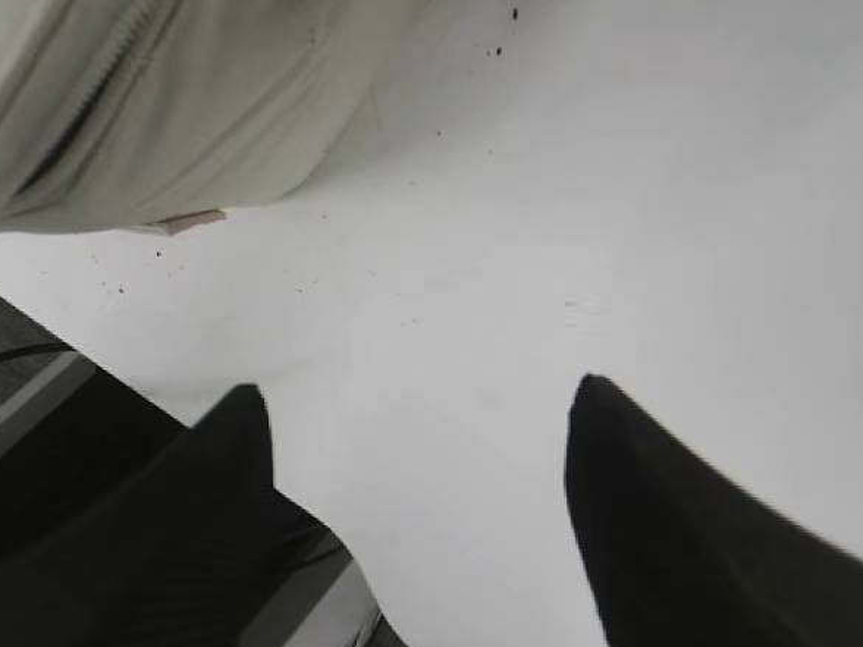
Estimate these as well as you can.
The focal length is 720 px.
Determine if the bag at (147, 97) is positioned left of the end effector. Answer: Yes.
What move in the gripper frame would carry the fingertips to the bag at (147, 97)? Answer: Left by 5.2 centimeters / up by 4.9 centimeters / forward by 4.7 centimeters.
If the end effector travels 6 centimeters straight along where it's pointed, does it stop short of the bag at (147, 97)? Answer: No.
